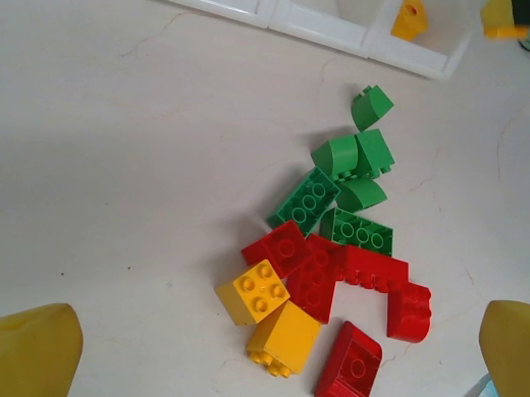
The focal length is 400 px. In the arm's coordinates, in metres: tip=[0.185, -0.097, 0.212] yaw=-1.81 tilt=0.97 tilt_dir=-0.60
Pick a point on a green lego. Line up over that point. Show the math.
Green lego: pixel (309, 201)
Where the gripper would land: (139, 346)
Error right in the picture ≈ 0.119 m
Error up in the picture ≈ 0.111 m
Picture right, in the arm's axes = (cos(yaw), sin(yaw)) = (cos(-1.81), sin(-1.81)) = (-0.237, -0.972)
Picture up, in the arm's axes = (-sin(yaw), cos(yaw)) = (0.972, -0.237)
Move = error right × picture right + error up × picture up = 0.119 × (-0.237, -0.972) + 0.111 × (0.972, -0.237) = (0.080, -0.142) m
Target = tip + move = (0.185, -0.097) + (0.080, -0.142) = (0.265, -0.239) m
Distance to move = √(0.080² + (-0.142)²) = 0.163 m
Lined up already (within 0.02 m)? 0.163 ≥ 0.02, so no
